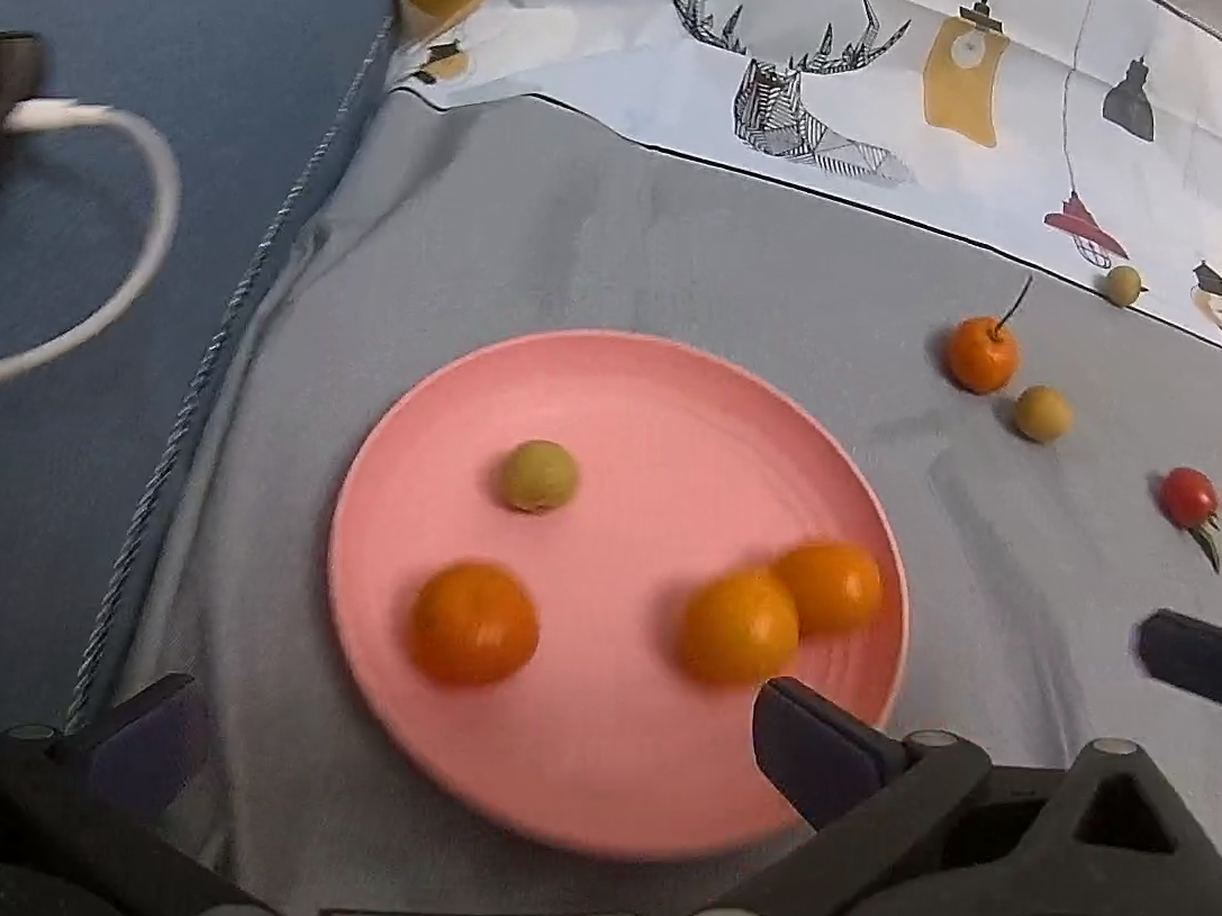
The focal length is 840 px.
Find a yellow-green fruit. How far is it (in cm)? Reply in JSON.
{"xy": [537, 478], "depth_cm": 29.7}
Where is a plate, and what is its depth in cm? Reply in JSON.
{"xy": [599, 752], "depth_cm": 25.4}
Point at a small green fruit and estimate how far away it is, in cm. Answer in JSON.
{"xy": [1124, 286], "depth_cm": 41.9}
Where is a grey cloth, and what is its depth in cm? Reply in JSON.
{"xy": [481, 225], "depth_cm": 38.8}
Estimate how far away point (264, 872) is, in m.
0.214
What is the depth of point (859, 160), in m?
0.481
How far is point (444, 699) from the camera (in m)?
0.256
